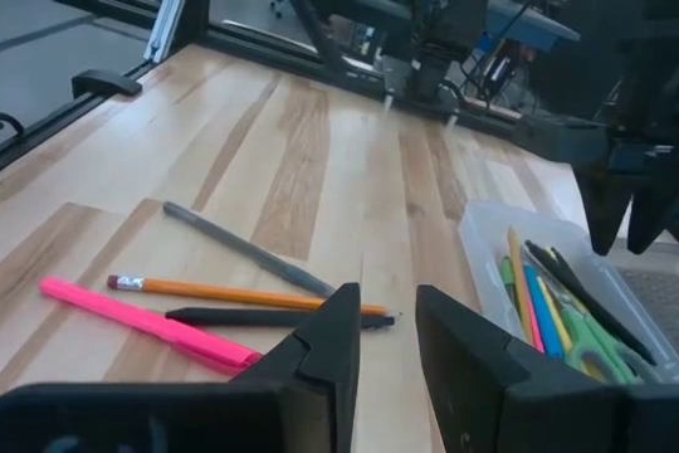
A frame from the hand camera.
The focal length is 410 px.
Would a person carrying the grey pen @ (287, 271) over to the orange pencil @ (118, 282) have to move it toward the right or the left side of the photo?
left
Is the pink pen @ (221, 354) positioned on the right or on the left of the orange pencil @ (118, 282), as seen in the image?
right
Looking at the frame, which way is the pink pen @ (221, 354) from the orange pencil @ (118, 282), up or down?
down
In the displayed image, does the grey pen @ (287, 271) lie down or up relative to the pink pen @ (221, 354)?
up
